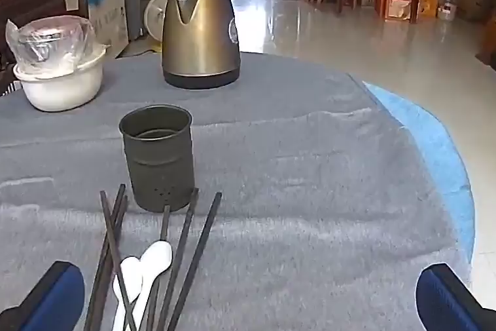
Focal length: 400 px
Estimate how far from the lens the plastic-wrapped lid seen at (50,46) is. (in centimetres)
61.0 cm
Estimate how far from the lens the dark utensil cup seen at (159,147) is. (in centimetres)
40.7 cm
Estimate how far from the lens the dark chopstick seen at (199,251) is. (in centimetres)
39.7 cm
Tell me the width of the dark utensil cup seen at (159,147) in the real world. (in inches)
2.8 in
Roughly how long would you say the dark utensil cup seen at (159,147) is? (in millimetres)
121 mm
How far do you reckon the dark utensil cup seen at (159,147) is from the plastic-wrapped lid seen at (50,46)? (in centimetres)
35.9 cm
